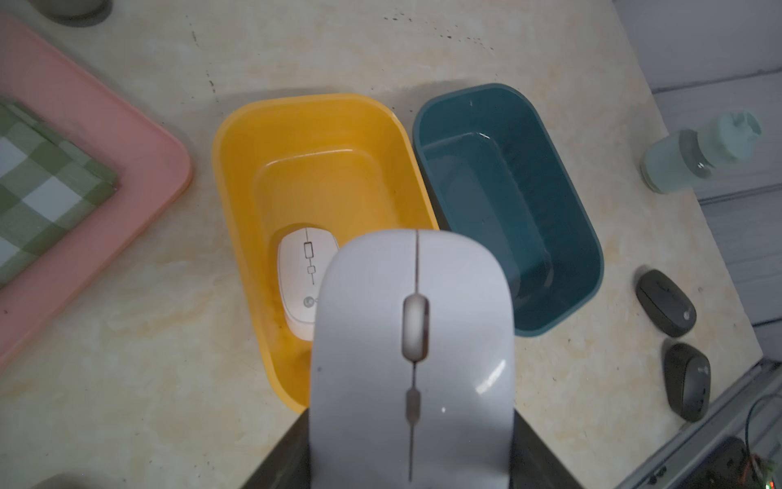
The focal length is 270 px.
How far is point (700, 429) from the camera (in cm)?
38.0
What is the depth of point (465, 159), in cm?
34.5
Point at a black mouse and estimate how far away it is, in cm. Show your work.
Pixel: (669, 308)
Opposite edges: (648, 316), (681, 290)
Size in the image = sqrt((681 - 648)^2 + (316 - 290)^2) = 42 px
True size ≈ 5.7 cm
Distance from the camera = focal length * true size / size in the image = 270 * 5.7 / 42 = 36.6 cm
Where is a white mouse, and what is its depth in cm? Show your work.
Pixel: (308, 248)
Opposite edges: (287, 322), (314, 228)
Size in the image = sqrt((314 - 287)^2 + (322 - 228)^2) = 98 px
True size ≈ 8.1 cm
Distance from the camera = focal length * true size / size in the image = 270 * 8.1 / 98 = 22.3 cm
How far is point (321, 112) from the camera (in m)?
0.25
